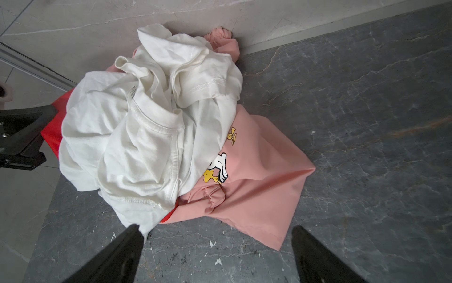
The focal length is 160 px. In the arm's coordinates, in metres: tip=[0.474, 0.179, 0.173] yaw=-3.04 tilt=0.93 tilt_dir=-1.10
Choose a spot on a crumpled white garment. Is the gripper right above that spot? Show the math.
Crumpled white garment: at (146, 122)
Where the gripper would land: (260, 218)
Gap right in the picture: about -0.108 m
Gap up in the picture: about 0.104 m
Picture right, in the arm's axes = (cos(yaw), sin(yaw)) = (cos(-3.04), sin(-3.04)) = (-0.995, -0.101)
Picture up, in the arm's axes = (-sin(yaw), cos(yaw)) = (0.101, -0.995)
Move = gap right * picture right + gap up * picture up = -0.108 * (-0.995, -0.101) + 0.104 * (0.101, -0.995) = (0.118, -0.093) m
Target = tip + move = (0.474, 0.179) + (0.118, -0.093) = (0.592, 0.086) m
Length of the move = sqrt(0.118^2 + (-0.093)^2) = 0.150 m
Lined up (within 0.02 m)? 0.150 >= 0.02, so no
